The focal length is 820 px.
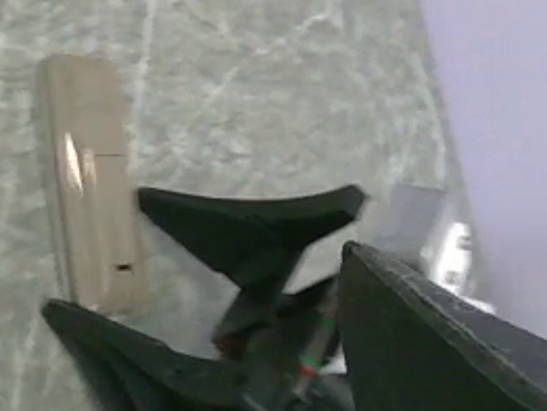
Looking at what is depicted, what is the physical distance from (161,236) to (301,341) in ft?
0.468

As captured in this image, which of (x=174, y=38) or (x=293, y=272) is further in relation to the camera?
(x=174, y=38)

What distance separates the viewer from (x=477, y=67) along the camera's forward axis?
0.863 metres

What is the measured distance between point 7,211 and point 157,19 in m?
0.181

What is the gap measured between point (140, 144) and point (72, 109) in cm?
5.4

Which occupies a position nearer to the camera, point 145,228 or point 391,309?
point 391,309

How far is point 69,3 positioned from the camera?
44.1 centimetres

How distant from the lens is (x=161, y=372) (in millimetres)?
347

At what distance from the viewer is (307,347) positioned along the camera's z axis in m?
0.342

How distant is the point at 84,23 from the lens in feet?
1.468

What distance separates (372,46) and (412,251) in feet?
1.504

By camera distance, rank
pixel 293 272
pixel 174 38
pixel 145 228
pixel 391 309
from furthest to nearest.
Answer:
pixel 174 38, pixel 145 228, pixel 293 272, pixel 391 309

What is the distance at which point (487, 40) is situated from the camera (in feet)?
2.805

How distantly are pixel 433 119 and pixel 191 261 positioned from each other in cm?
40.4

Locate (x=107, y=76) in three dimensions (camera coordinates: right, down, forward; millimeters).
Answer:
(-93, -73, 451)

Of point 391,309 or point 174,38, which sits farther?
point 174,38

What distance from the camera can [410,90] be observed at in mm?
783

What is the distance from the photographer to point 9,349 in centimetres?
36.3

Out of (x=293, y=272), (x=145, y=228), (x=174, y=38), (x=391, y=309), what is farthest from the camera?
(x=174, y=38)

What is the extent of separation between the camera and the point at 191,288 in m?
0.475

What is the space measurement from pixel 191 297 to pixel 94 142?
0.107 metres

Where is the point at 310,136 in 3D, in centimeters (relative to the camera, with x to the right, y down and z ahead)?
(2.5, -5.2, 62.0)

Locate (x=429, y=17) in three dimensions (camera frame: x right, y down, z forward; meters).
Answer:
(0.161, -0.199, 0.888)
